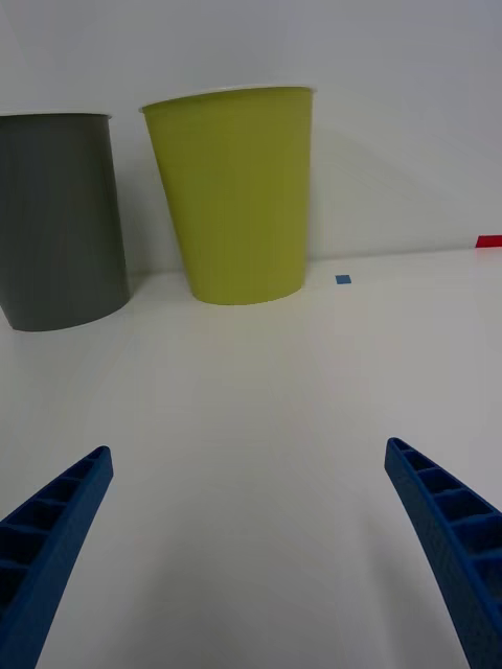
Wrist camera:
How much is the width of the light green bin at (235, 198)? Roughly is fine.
7 in

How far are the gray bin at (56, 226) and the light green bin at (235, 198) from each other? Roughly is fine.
8 in

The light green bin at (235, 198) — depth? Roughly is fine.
17 in

